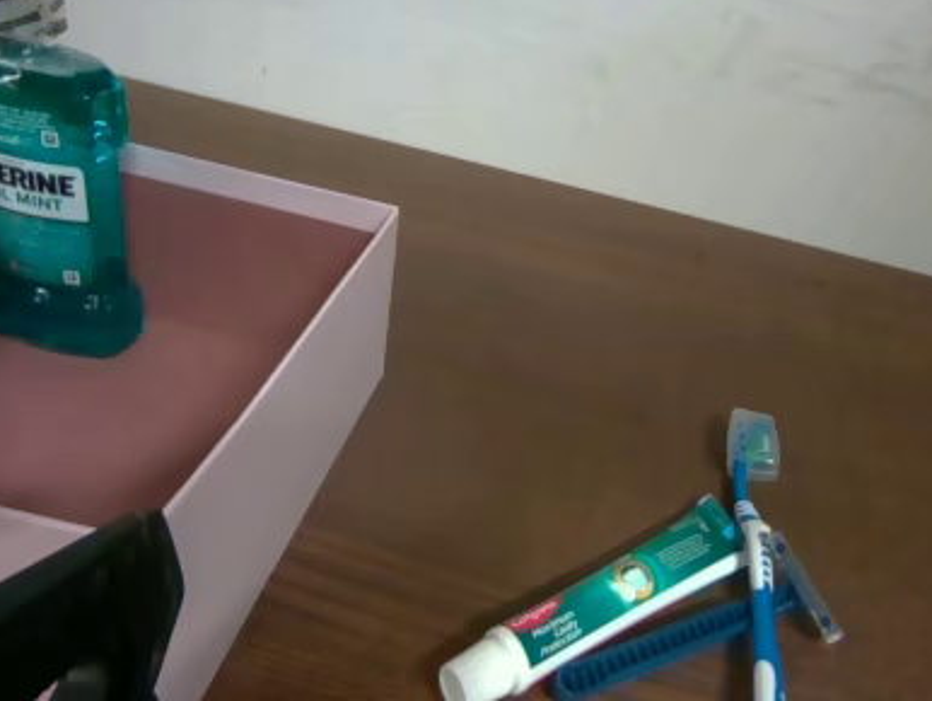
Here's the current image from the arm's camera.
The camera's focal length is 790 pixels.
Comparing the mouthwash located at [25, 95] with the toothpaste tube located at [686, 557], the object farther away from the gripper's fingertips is the mouthwash.
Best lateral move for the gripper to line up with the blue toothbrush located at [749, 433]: right.
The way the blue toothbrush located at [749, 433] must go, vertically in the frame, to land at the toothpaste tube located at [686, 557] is down.
